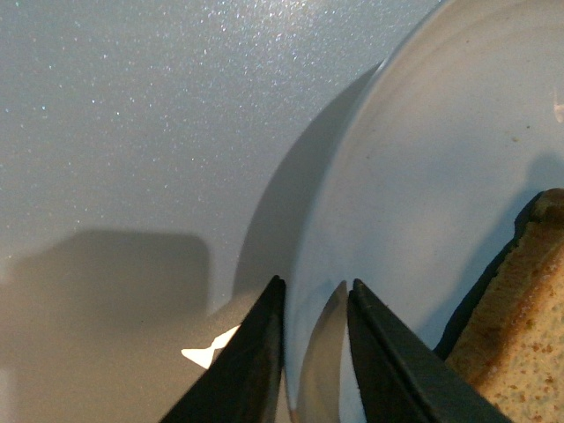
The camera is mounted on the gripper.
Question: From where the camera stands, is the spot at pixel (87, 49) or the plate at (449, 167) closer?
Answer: the spot at pixel (87, 49)

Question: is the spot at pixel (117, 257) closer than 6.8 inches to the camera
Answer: yes

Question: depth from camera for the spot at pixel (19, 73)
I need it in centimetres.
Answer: 8.0 centimetres

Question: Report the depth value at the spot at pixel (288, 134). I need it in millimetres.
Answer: 96 millimetres

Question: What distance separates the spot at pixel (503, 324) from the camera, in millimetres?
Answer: 99 millimetres

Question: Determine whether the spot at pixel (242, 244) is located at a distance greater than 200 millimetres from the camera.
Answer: no

